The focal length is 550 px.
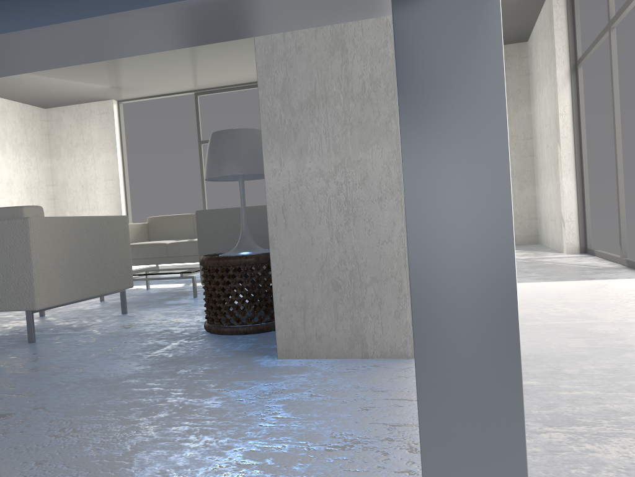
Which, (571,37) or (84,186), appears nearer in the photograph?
(571,37)

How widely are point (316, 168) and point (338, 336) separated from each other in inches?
23.1

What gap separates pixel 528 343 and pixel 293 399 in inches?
36.4

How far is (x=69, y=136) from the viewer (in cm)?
845

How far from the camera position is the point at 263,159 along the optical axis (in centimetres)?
194

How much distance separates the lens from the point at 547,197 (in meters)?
6.04

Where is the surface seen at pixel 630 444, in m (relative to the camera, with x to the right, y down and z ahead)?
(0.62, 0.41, 1.09)

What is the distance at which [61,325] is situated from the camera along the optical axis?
120 inches

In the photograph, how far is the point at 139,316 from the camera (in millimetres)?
3198

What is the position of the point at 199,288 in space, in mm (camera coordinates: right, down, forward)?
(-953, 405, 4459)

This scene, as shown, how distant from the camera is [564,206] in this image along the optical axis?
17.0ft

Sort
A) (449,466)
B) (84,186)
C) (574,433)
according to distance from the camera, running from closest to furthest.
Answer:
(449,466), (574,433), (84,186)

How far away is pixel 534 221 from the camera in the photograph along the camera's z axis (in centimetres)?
688

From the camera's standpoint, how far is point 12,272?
2.59 m

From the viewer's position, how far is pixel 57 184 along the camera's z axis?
8546mm

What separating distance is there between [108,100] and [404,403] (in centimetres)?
801

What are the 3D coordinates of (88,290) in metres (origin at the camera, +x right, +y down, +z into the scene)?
(-1.22, 0.28, 2.93)

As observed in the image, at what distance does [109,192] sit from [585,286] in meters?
7.05

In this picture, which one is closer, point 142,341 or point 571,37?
point 142,341

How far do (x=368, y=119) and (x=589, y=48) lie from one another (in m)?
3.64

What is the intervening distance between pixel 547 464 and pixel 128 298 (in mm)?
3608

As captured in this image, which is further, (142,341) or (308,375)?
(142,341)

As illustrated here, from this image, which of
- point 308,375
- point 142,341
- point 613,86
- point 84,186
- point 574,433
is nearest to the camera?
point 574,433
